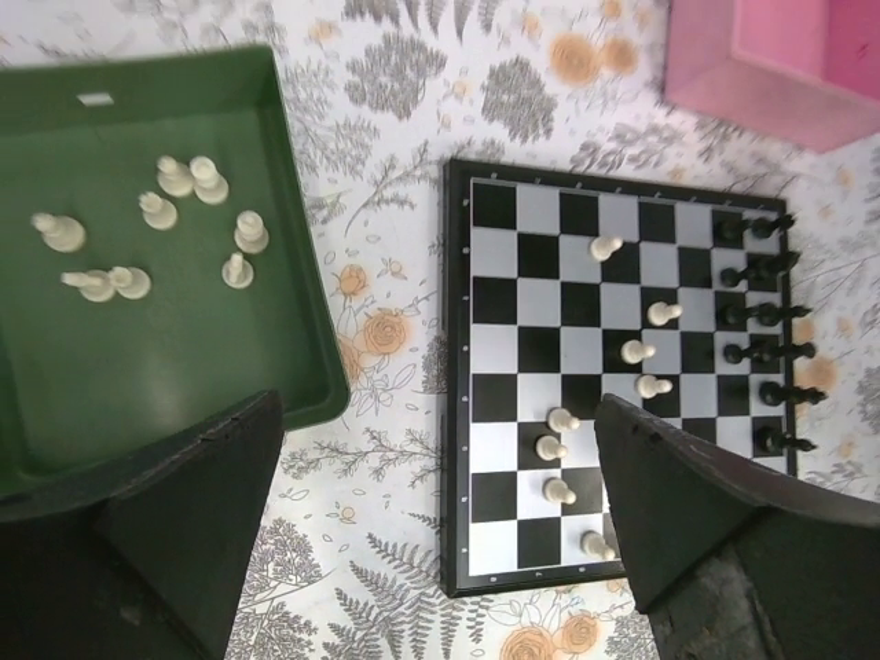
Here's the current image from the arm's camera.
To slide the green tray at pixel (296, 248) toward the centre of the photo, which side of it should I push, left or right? Left
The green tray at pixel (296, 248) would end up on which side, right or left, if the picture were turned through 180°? Right
